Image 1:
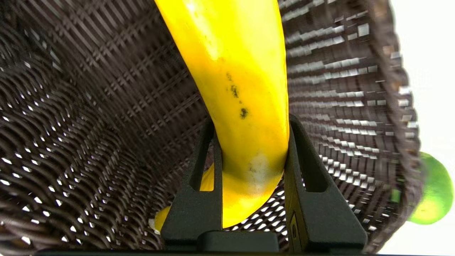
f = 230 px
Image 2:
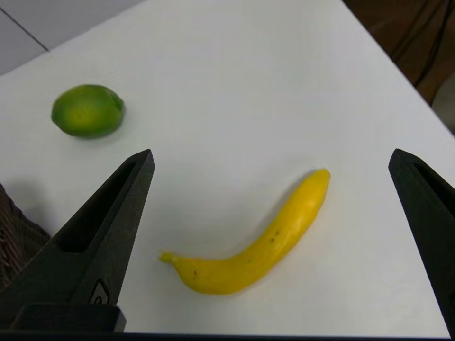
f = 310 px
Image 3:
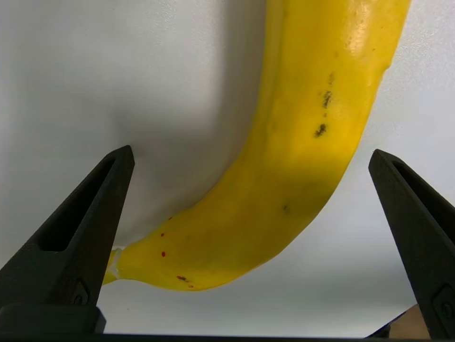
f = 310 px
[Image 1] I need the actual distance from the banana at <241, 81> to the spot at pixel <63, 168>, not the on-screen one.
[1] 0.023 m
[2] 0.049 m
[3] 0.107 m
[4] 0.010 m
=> 3
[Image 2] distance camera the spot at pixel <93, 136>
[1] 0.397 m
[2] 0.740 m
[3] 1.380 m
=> 1
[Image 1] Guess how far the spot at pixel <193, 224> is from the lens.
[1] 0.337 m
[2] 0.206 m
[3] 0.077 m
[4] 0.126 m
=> 3
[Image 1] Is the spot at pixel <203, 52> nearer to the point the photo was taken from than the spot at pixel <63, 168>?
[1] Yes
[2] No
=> 1
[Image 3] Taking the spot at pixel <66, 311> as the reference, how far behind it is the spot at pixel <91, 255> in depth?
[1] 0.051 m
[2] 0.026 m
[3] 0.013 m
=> 2
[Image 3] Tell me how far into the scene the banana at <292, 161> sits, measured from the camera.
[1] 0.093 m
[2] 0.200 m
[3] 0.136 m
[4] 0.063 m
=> 1
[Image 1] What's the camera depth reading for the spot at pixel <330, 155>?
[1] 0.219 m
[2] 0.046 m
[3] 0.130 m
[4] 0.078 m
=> 1
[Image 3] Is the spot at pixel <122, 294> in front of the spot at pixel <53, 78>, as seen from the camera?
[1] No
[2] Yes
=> 1
